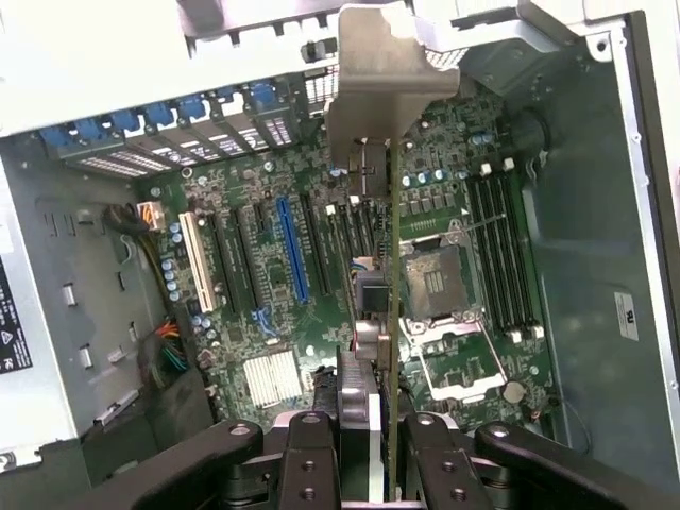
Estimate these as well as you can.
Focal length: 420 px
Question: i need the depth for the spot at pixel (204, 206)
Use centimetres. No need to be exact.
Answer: I'd say 36 centimetres.

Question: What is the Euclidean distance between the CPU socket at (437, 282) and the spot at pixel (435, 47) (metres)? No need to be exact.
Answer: Approximately 0.20 metres.

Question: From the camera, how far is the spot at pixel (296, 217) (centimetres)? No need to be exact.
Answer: 36 centimetres from the camera.

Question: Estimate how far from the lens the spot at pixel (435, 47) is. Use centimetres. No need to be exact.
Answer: 22 centimetres, roughly.

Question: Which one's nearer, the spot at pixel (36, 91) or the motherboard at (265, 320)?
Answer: The spot at pixel (36, 91) is in front.

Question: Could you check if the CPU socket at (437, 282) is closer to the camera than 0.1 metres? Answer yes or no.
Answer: No.

